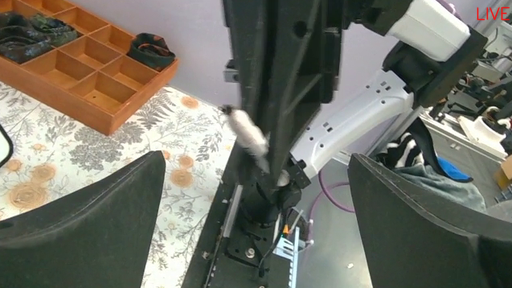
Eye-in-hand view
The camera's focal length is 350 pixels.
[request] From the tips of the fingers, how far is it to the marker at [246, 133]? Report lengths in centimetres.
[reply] Roughly 1.4 centimetres.
